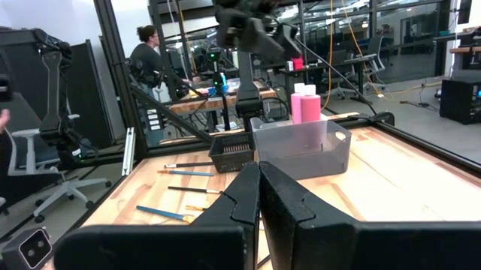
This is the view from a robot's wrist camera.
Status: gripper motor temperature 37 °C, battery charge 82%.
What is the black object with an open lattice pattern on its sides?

A small basket

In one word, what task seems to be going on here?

Sorting

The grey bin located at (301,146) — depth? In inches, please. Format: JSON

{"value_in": 24.3}

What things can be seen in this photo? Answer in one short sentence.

A wooden table holds two bins, pink bottles and several thin tools, with robot arms, office chairs and a person in the background.

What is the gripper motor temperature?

37 °C

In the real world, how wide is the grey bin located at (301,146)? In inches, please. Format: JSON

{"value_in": 7.4}

